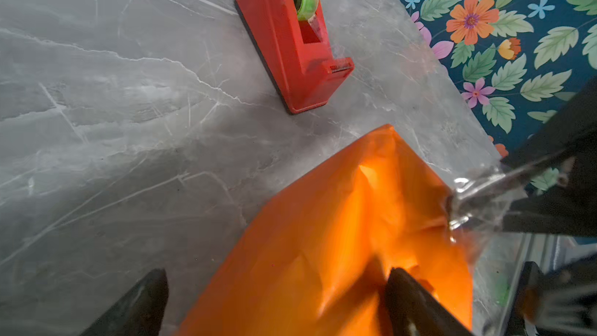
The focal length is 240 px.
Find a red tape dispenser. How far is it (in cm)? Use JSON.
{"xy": [279, 6], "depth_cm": 24.0}
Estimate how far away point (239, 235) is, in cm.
19.7
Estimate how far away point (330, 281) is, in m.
0.079
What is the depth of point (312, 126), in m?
0.276
